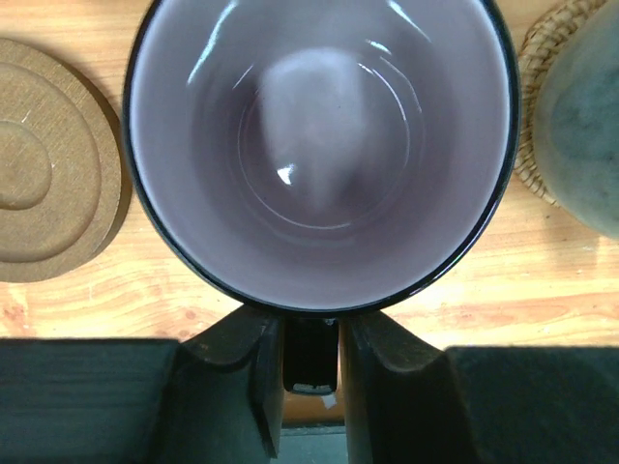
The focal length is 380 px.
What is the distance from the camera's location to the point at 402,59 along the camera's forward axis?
0.357 ft

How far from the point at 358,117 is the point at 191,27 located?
2.42 inches

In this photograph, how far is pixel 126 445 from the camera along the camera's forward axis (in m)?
0.03

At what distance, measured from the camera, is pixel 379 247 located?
0.342 feet

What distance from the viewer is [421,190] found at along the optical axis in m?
0.11

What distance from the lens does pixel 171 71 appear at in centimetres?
8.9

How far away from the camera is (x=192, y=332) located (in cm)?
19.6

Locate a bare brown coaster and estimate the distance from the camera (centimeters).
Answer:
[48,174], 17.5 centimeters

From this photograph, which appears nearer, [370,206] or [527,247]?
[370,206]

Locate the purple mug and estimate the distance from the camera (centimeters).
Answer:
(319, 145), 13.3 centimeters

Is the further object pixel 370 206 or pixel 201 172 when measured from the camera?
pixel 370 206

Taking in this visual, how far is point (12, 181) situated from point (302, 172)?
0.14m

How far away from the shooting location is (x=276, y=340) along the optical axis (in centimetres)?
9.9

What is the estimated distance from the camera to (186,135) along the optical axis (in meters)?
0.10

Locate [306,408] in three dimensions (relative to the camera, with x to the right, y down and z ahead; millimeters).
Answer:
(-5, 93, 203)

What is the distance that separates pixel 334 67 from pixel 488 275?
0.13 m

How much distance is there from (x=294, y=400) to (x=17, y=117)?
7.48 inches

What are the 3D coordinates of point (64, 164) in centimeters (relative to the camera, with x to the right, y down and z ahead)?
(-11.5, -3.2, 17.1)

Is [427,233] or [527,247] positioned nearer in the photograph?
[427,233]
